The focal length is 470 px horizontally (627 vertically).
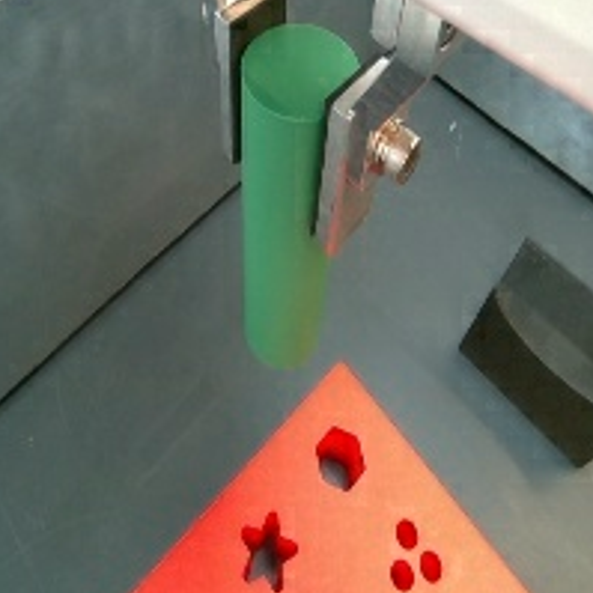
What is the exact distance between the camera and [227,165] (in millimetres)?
481

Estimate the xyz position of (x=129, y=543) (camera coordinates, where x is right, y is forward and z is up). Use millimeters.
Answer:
(-125, 345, -139)

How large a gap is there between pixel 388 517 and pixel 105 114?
1.112ft

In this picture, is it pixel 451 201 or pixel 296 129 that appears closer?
pixel 296 129

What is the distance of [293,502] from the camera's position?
1.057 feet

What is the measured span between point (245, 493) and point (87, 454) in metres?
0.142

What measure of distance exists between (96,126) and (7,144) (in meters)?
0.073

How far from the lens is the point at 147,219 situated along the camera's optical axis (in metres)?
0.435

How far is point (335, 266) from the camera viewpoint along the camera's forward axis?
1.531ft

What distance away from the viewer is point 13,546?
0.335 m

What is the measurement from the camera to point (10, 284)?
370 mm

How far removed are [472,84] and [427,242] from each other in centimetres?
19.6

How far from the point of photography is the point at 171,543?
13.72 inches

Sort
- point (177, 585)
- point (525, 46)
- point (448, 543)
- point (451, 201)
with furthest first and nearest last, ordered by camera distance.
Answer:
point (451, 201), point (448, 543), point (177, 585), point (525, 46)

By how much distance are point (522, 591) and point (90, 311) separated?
369 millimetres

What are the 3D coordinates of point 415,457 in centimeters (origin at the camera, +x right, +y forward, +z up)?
(8.5, 34.4, -8.6)

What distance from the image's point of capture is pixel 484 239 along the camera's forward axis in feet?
1.637

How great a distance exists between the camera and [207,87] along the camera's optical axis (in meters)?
0.456

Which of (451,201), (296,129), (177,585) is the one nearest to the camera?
(296,129)

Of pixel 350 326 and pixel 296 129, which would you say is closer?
pixel 296 129

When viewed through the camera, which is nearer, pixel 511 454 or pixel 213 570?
pixel 213 570

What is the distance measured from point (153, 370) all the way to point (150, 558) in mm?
115

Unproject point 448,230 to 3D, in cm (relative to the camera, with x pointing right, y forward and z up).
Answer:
(15.9, 49.9, 5.2)
